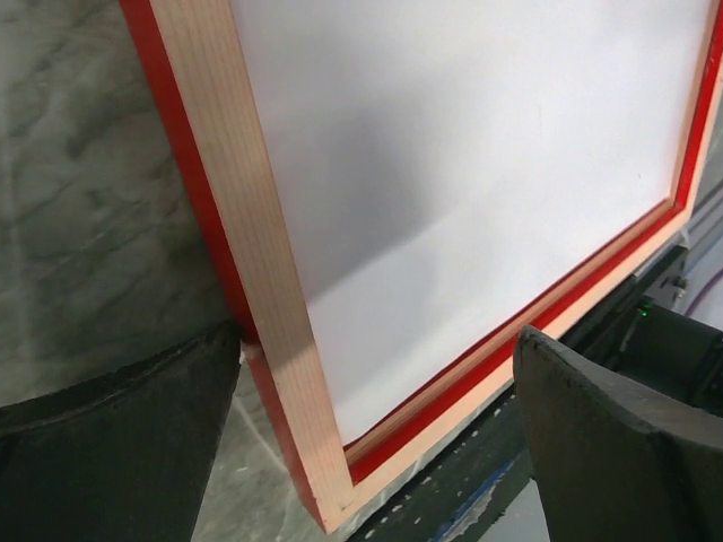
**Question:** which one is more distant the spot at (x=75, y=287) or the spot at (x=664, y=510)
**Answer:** the spot at (x=75, y=287)

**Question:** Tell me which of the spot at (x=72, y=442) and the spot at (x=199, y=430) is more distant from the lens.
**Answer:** the spot at (x=199, y=430)

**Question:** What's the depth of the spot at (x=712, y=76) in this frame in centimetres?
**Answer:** 30.2 cm

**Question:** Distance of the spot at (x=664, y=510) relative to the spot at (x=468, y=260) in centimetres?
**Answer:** 15.5 cm

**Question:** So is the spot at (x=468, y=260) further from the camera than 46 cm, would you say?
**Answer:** no

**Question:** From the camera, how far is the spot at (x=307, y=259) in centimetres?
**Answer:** 15.8 cm

